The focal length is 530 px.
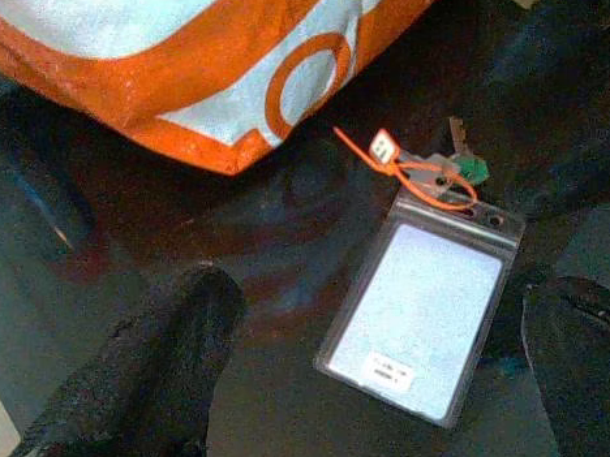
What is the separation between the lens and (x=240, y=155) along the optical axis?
0.909 ft

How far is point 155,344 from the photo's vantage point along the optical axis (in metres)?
0.07

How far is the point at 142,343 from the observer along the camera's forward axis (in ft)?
0.23

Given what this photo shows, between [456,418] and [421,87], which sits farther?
[421,87]

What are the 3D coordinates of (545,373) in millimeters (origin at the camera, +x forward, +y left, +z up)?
(90, -42, -25)

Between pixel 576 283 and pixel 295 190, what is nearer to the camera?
pixel 576 283

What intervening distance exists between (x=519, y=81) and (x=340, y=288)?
168mm

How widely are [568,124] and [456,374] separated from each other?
15.9 centimetres

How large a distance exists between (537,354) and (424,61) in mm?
264

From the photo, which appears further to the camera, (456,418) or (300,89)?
(300,89)

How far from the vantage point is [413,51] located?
0.33 metres

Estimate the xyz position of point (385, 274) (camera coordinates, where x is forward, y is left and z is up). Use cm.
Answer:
(25.1, -3.8, -2.2)

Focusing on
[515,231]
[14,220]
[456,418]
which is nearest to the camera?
[456,418]

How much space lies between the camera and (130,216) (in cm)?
28.9

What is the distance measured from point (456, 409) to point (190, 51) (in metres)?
0.19

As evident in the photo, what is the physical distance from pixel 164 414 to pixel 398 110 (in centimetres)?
26.5

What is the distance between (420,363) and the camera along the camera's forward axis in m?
0.23

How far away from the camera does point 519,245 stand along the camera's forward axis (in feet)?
0.83

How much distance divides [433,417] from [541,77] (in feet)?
0.69

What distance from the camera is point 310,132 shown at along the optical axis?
30.4cm

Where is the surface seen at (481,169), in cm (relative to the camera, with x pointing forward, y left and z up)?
(27.9, -9.4, 3.1)

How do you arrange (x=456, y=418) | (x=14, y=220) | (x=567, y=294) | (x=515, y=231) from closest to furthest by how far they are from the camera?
(x=567, y=294)
(x=456, y=418)
(x=515, y=231)
(x=14, y=220)

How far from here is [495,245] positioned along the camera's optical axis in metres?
0.25
